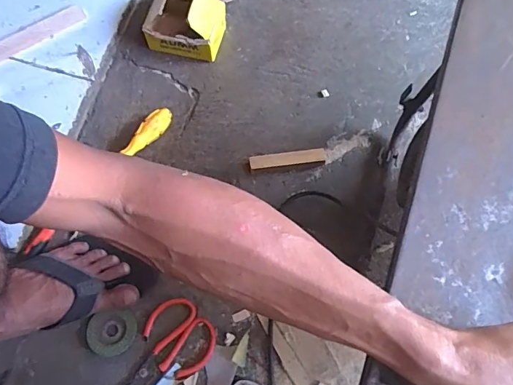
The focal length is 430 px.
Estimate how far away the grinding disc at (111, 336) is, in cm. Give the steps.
Edges: (84, 333), (137, 333)
Physical span: about 7.4 cm
Span in the image = 137 - 84 = 53 px
Depth = focal length * physical span / span in the image = 430 * 7.4 / 53 = 60.0 cm
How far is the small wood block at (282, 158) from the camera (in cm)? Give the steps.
Edges: (248, 164), (327, 155)
Physical span: about 12.1 cm
Span in the image = sqrt((327 - 248)^2 + (164 - 155)^2) = 80 px
Depth = focal length * physical span / span in the image = 430 * 12.1 / 80 = 65.0 cm
